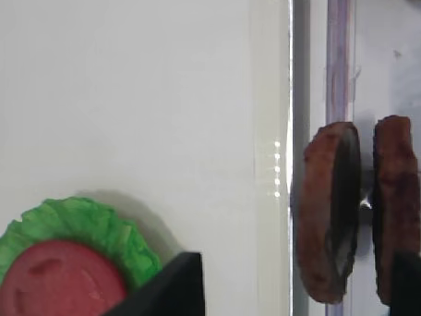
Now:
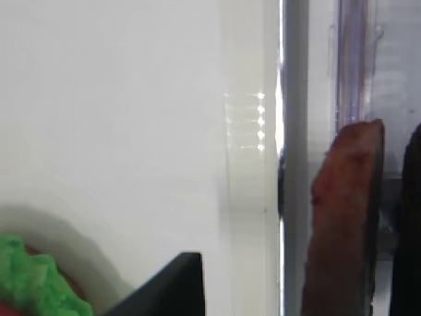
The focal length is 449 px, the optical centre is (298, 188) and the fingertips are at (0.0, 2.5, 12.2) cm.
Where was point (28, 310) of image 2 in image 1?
[115, 260]
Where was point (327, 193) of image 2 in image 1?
[312, 154]
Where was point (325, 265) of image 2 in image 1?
[311, 191]
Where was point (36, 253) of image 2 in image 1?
[122, 221]
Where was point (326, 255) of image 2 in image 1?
[311, 186]
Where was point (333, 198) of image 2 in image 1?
[315, 156]
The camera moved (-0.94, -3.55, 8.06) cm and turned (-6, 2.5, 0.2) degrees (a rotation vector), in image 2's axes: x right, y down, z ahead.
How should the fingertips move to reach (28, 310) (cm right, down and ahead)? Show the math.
Same point in image 1: (115, 260)
Lens distortion: small
With the camera's turn undone = (115, 260) rotated by (6, -2.5, -0.2) degrees = (94, 214)
Shift in y = 214 − 310 = -96 px
Pixels from centre = 214 − 188 = 26 px
Depth = (focal length × move down − pixels from centre × move ahead) ÷ shift = (449 × (-3.55) − 26 × 8.06) ÷ (-96) = (-1593.95 − 209.56) ÷ (-96) = -1803.51 ÷ (-96) = 18.8 cm
Right of the camera ≈ -11.2 cm
Down from the camera ≈ 5.0 cm
From the fingertips = (right, down, depth) − fingertips = (-11.2, 5.0, 18.8) − (0.0, 2.5, 12.2) = (-11.2, 2.5, 6.6) cm
Would the fingertips close on that exact spot? no
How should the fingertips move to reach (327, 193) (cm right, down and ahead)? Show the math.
Same point in image 1: (312, 154)
Lens distortion: small
With the camera's turn undone = (312, 154) rotated by (6, -2.5, -0.2) degrees = (292, 106)
Shift in y = 106 − 193 = -87 px
Pixels from centre = 106 − 188 = -82 px
Depth = (focal length × move down − pixels from centre × move ahead) ÷ shift = (449 × (-3.55) − (-82) × 8.06) ÷ (-87) = (-1593.95 − (-660.92)) ÷ (-87) = -933.03 ÷ (-87) = 10.7 cm
Right of the camera = (x − centre x) × depth ÷ focal length = (327 − 298) × 10.7 ÷ 449 = 0.7 cm
Down from the camera = (y − centre y) × depth ÷ focal length = (193 − 188) × 10.7 ÷ 449 = 0.1 cm
From the fingertips = (right, down, depth) − fingertips = (0.7, 0.1, 10.7) − (0.0, 2.5, 12.2) = (0.7, -2.4, -1.5) cm
Would the fingertips close on that exact spot? no
